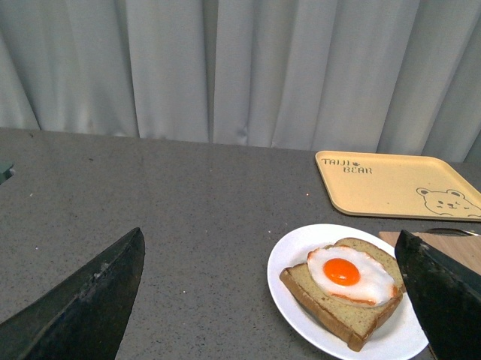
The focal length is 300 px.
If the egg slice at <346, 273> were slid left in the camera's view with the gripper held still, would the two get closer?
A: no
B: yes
B
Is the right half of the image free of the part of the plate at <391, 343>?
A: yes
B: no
B
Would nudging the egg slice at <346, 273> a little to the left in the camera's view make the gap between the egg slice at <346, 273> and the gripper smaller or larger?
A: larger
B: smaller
B
